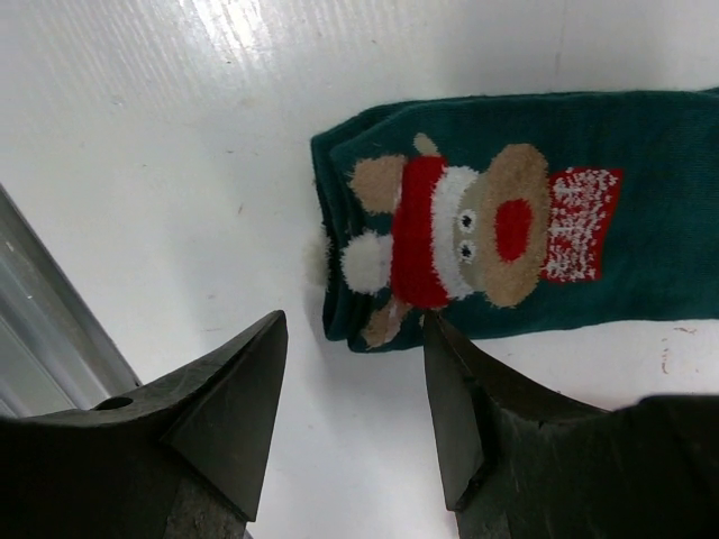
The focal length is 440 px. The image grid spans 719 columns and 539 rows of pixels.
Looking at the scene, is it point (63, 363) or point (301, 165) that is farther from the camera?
point (63, 363)

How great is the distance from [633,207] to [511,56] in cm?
6.2

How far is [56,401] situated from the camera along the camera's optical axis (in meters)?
0.194

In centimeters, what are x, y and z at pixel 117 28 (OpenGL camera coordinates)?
(-7.5, 7.2, -13.1)

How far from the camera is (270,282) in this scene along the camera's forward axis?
16.8 cm

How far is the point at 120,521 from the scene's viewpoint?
0.058 metres

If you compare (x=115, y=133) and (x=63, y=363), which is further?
(x=63, y=363)

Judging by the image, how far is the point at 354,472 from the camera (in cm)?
21.3

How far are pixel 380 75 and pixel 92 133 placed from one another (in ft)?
0.316

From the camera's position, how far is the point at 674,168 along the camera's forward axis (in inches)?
5.38

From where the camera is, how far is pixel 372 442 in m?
0.204

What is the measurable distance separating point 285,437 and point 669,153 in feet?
0.613

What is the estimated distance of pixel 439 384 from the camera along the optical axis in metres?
0.113

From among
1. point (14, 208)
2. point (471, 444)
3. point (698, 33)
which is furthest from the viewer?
point (14, 208)

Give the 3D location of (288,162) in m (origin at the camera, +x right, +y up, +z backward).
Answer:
(-0.027, 0.035, -0.148)

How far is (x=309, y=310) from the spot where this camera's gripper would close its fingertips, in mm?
30

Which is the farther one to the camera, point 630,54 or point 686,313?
point 686,313

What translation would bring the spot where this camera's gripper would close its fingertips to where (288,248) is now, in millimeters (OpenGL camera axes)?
(-24, 25, -13)

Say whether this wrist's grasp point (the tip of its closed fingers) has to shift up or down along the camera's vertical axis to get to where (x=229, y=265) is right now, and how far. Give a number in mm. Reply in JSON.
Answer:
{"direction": "up", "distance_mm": 19}

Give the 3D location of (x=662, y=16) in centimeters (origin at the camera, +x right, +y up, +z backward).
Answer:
(8.5, 7.3, -12.7)

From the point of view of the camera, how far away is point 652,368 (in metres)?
0.183

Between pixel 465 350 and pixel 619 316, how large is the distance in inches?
3.55

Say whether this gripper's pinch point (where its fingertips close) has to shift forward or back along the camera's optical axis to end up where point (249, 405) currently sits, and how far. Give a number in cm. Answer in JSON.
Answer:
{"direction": "back", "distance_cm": 4.4}

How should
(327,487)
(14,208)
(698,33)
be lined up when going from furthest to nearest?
(327,487) → (14,208) → (698,33)

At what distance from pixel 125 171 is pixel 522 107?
0.432 ft

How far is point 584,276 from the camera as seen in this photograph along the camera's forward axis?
0.154 m

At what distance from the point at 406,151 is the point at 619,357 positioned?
128 millimetres
